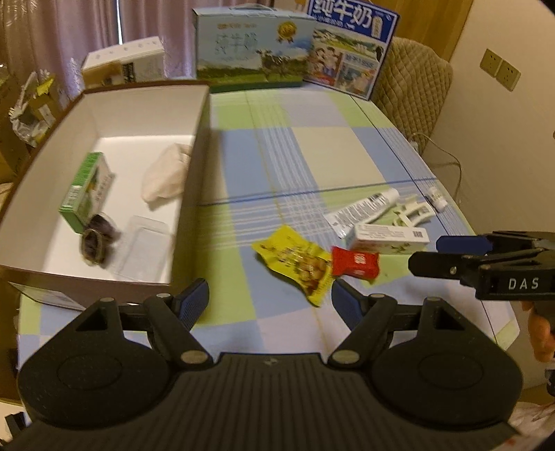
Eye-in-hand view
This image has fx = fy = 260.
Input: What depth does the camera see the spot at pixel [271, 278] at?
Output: About 12 inches.
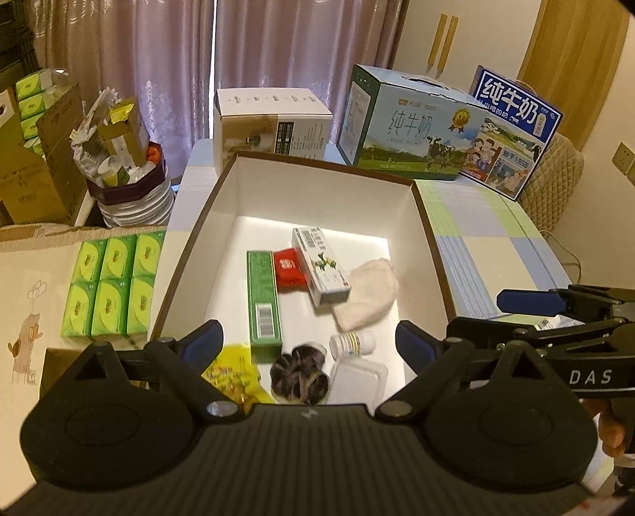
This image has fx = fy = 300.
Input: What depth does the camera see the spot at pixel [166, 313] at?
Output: About 8 inches.
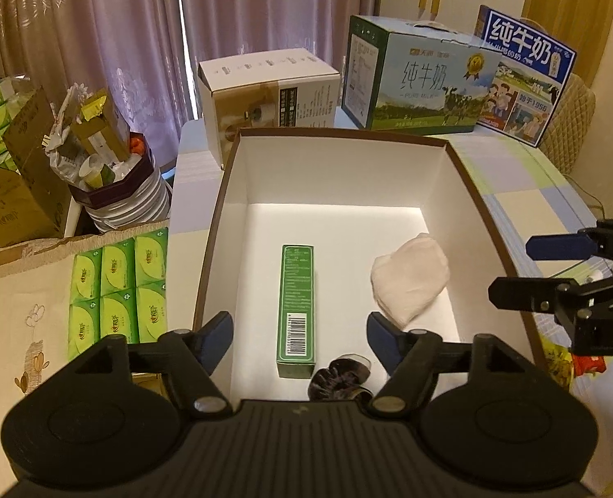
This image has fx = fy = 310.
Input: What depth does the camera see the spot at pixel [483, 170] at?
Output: About 18 inches.
